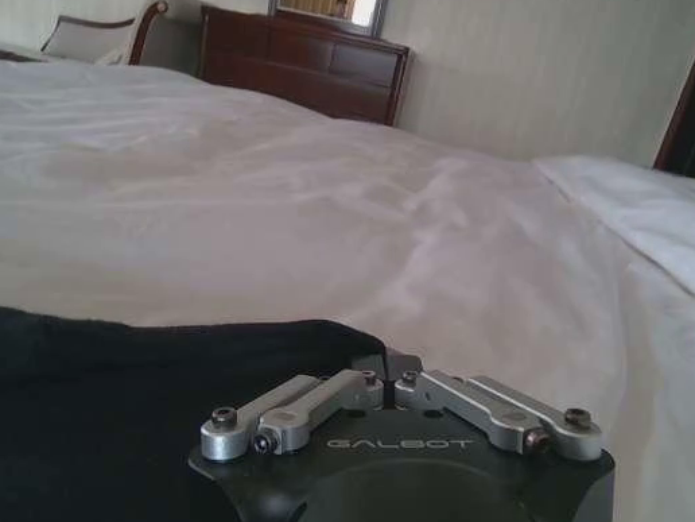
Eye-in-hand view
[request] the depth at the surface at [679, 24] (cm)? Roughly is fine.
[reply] It's 288 cm away.
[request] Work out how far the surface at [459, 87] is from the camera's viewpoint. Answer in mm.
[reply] About 3195 mm from the camera.
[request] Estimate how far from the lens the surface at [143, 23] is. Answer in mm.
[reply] Maybe 2670 mm.
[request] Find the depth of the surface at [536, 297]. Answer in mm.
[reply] Estimated at 458 mm.
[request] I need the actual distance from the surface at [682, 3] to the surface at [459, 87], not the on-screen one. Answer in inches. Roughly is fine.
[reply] Straight line: 51 in.
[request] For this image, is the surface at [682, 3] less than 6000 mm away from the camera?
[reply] yes
